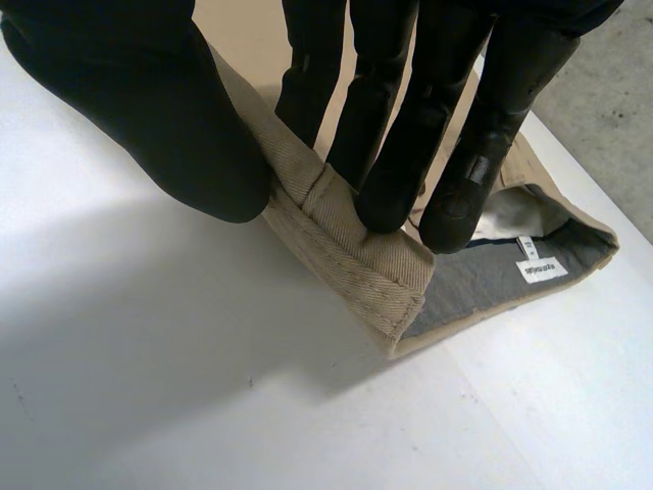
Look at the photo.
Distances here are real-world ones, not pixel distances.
Going straight from point <581, 179> to point <576, 94> covers 12.7 cm.
From the look of it, point <581, 179> is 57.7 cm from the camera.
Straight-line distance, point <636, 231> to point <563, 169>: 14.0 cm.
Relative to the camera, point <563, 169> sits at a depth of 56.4 cm.
The distance from the camera to point <636, 231> is 57.2 cm.
